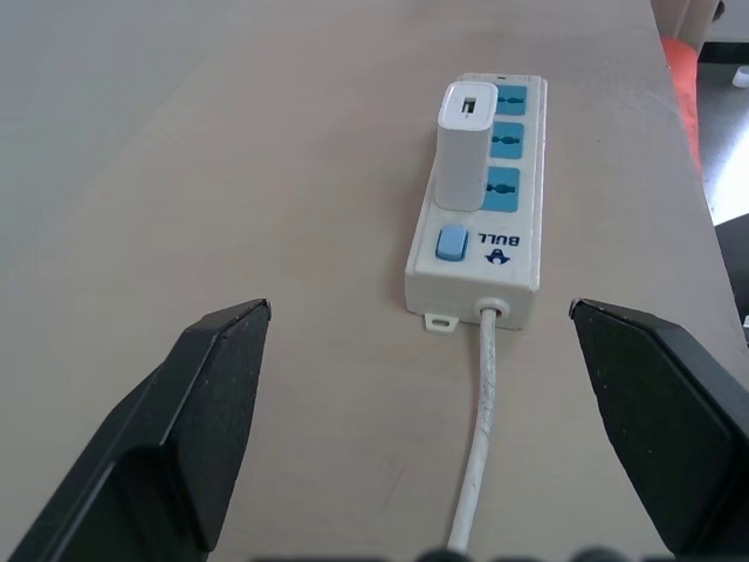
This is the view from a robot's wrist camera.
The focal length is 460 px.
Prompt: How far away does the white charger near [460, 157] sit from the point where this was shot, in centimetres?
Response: roughly 19.7 centimetres

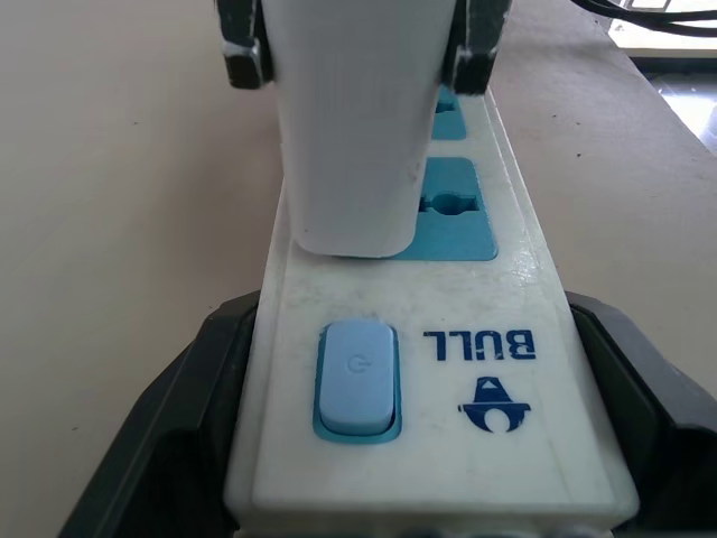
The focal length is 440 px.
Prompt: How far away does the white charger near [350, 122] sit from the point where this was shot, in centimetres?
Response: roughly 6.4 centimetres

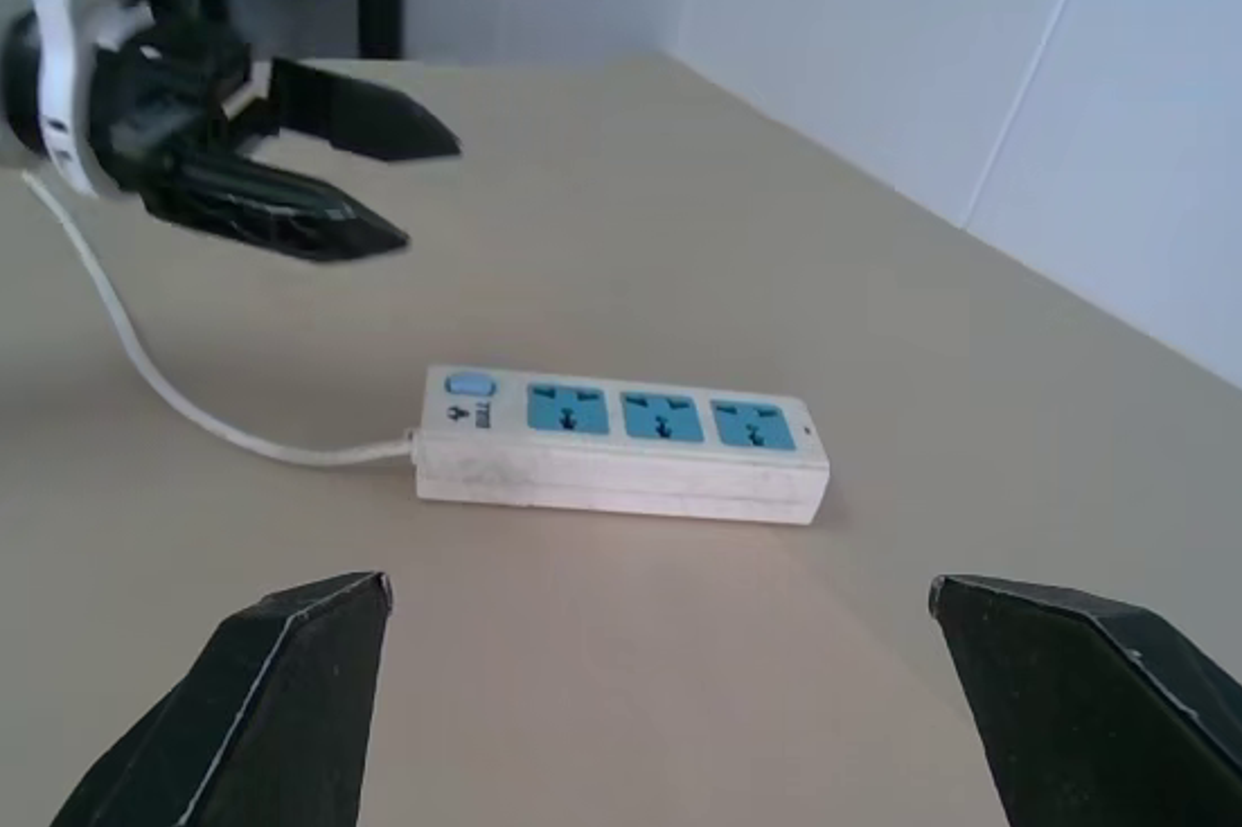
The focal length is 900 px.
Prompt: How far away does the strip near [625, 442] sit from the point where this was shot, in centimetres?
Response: roughly 36.7 centimetres

